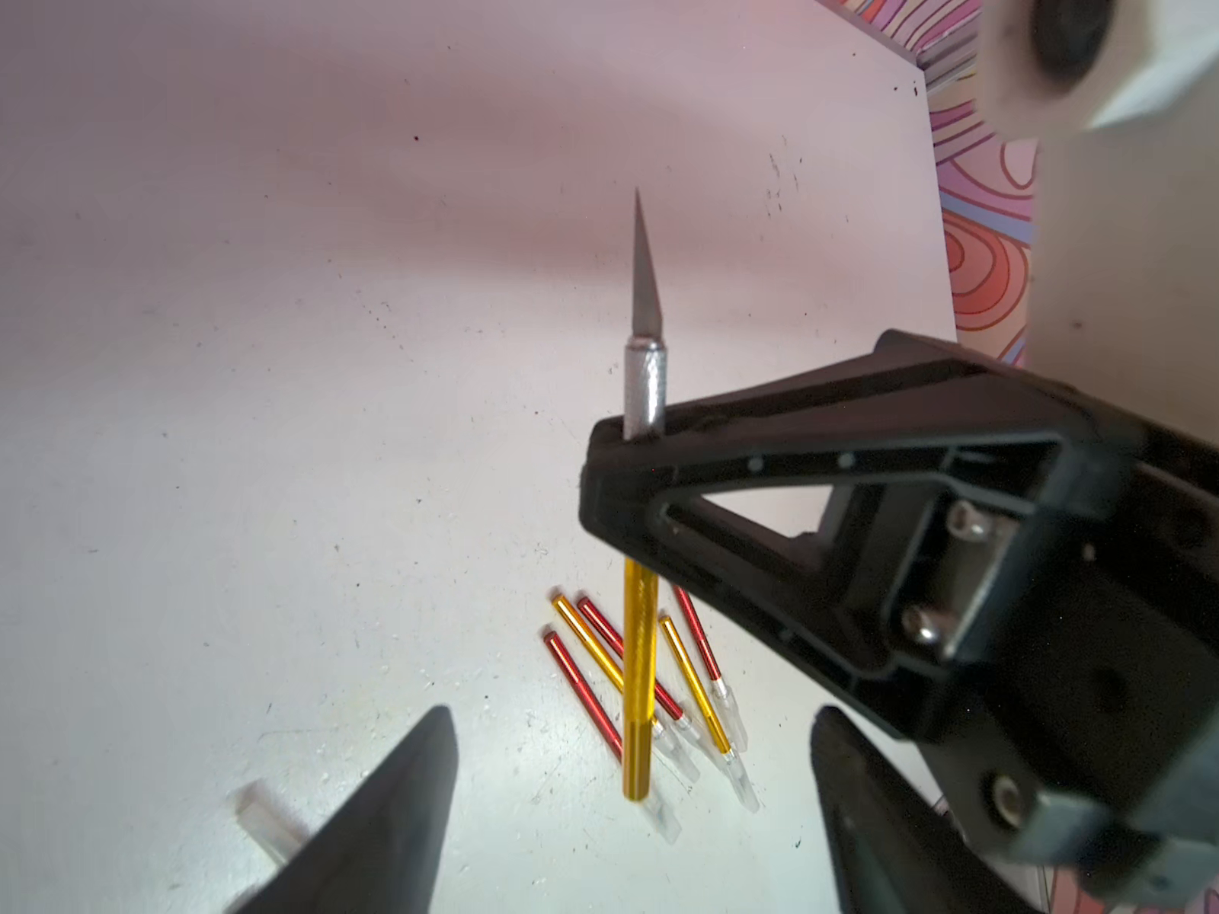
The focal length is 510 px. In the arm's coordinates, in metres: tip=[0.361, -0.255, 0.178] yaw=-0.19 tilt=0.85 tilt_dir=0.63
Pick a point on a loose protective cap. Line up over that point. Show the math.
Loose protective cap: pixel (266, 814)
Where the gripper would land: (404, 610)
Error right in the picture ≈ -0.046 m
Error up in the picture ≈ -0.064 m
Picture right, in the arm's axes = (cos(yaw), sin(yaw)) = (cos(-0.19), sin(-0.19)) = (0.982, -0.189)
Picture up, in the arm's axes = (-sin(yaw), cos(yaw)) = (0.189, 0.982)
Move = error right * picture right + error up * picture up = -0.046 * (0.982, -0.189) + (-0.064) * (0.189, 0.982) = (-0.057, -0.054) m
Goal = tip + move = (0.361, -0.255) + (-0.057, -0.054) = (0.304, -0.309) m
Length of the move = sqrt((-0.057)^2 + (-0.054)^2) = 0.079 m
Lined up before the move (within 0.02 m)? 0.079 >= 0.02, so no
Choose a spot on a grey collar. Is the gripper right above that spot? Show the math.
Grey collar: pixel (644, 379)
Where the gripper would land: (404, 610)
Error right in the picture ≈ -0.001 m
Error up in the picture ≈ 0.063 m
Picture right, in the arm's axes = (cos(yaw), sin(yaw)) = (cos(-0.19), sin(-0.19)) = (0.982, -0.189)
Picture up, in the arm's axes = (-sin(yaw), cos(yaw)) = (0.189, 0.982)
Move = error right * picture right + error up * picture up = -0.001 * (0.982, -0.189) + 0.063 * (0.189, 0.982) = (0.011, 0.062) m
Goal = tip + move = (0.361, -0.255) + (0.011, 0.062) = (0.372, -0.193) m
Length of the move = sqrt(0.011^2 + 0.062^2) = 0.063 m
Lined up (within 0.02 m)? 0.063 >= 0.02, so no
